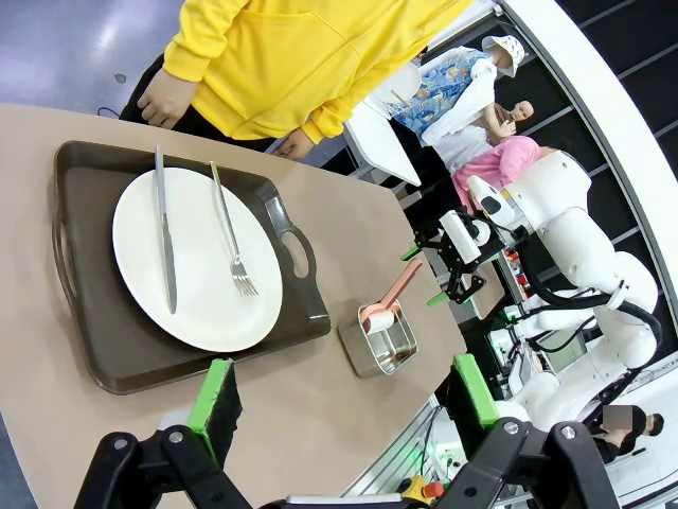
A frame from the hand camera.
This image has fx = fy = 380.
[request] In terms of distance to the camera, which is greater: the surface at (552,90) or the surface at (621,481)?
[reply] surface at (552,90)
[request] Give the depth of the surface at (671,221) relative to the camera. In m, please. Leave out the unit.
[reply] 2.76
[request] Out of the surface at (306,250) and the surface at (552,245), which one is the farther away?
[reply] surface at (306,250)
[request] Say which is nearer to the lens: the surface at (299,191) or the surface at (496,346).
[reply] surface at (299,191)
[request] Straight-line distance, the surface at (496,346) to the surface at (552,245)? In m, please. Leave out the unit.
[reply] 1.61
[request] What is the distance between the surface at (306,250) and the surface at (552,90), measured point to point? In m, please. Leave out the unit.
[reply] 3.92
